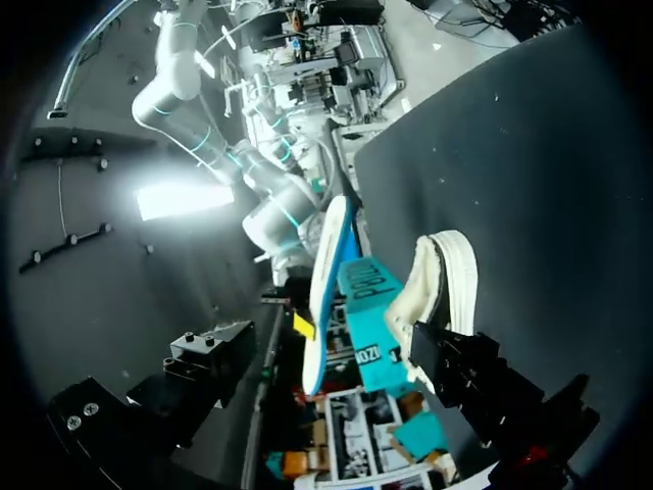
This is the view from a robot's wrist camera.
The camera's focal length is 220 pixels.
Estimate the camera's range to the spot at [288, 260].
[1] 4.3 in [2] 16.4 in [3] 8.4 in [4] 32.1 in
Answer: [2] 16.4 in
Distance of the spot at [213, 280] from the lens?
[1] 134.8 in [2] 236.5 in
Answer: [1] 134.8 in
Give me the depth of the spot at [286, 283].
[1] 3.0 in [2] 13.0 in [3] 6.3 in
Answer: [2] 13.0 in
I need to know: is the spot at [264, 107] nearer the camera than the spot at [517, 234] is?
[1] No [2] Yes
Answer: [1] No
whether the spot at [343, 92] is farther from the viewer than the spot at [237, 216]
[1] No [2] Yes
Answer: [1] No
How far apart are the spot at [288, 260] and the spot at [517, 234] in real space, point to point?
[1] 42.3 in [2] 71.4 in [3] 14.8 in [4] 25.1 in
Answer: [3] 14.8 in
